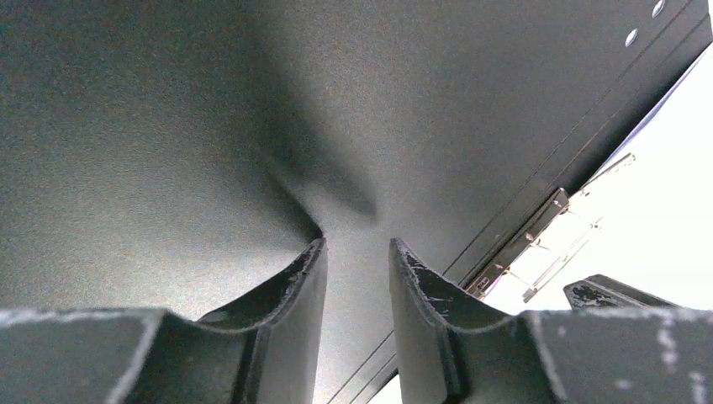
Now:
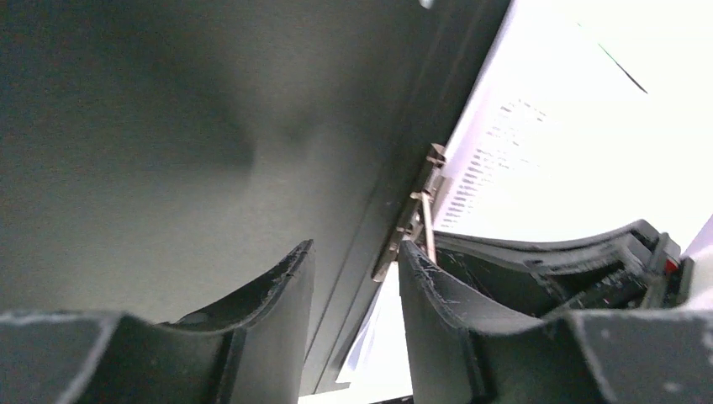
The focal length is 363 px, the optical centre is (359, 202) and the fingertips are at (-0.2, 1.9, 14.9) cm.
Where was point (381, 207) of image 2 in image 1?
[489, 238]
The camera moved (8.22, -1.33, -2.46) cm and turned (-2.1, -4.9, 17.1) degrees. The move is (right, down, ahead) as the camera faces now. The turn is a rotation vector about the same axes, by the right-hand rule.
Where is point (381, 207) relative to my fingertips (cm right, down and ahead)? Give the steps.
In image 1: (489, 238)
Lens distortion: small
Corrected for the turn = (489, 238) rotated by (2.1, 4.9, -17.1) degrees = (528, 180)
Parallax in x = 528 - 381 = 147 px
Pixels from centre = 528 - 359 = 169 px
Depth = (focal length × move right - pixels from centre × move ahead) / parallax = (363 × 8.22 - 169 × (-2.46)) / 147 = (2983.86 - (-415.74)) / 147 = 3399.6 / 147 = 23.1 cm
Right of the camera = (x - centre x) × depth / focal length = (381 - 359) × 23.1 / 363 = 1.4 cm
Down from the camera = (y - centre y) × depth / focal length = (207 - 202) × 23.1 / 363 = 0.3 cm
Offset = (right, down, depth) - fingertips = (1.4, 0.3, 23.1) - (-0.2, 1.9, 14.9) = (1.6, -1.6, 8.2) cm
Would the fingertips close on that exact spot? no
